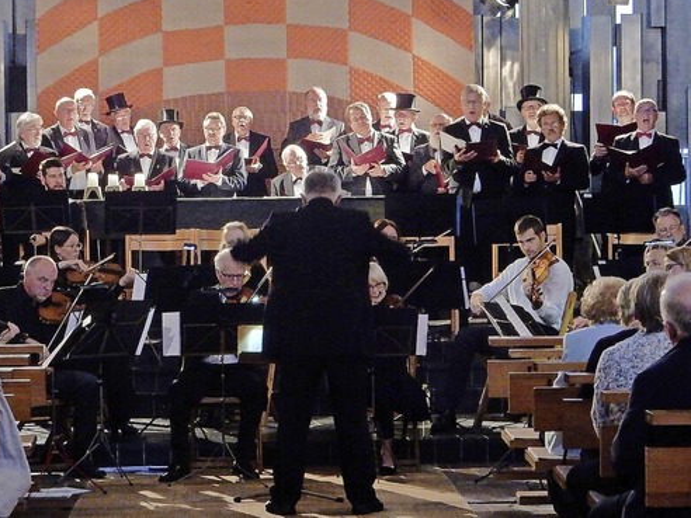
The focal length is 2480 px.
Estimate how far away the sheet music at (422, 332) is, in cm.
1204.2
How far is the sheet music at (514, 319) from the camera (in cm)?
1278.5
